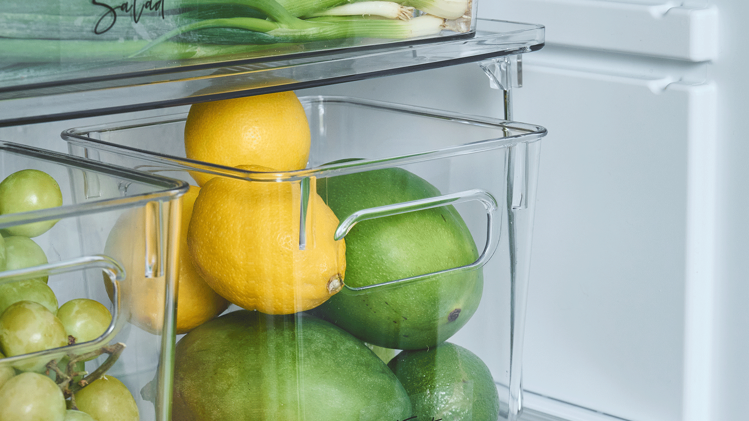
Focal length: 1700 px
<question>Determine the physical width of the lemon at <264, 245>.</question>
<answer>6.2 centimeters</answer>
<question>what depth is the fruit storage bin at <312, 372> at</question>
<answer>79.4 centimeters</answer>
